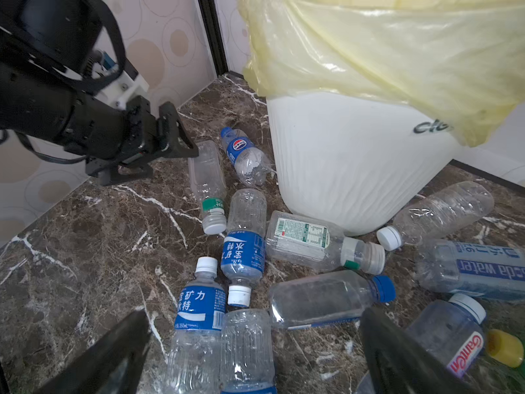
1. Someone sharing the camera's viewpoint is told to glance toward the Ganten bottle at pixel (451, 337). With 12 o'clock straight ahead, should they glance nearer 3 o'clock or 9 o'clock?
3 o'clock
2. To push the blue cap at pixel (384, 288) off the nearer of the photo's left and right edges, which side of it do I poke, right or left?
left
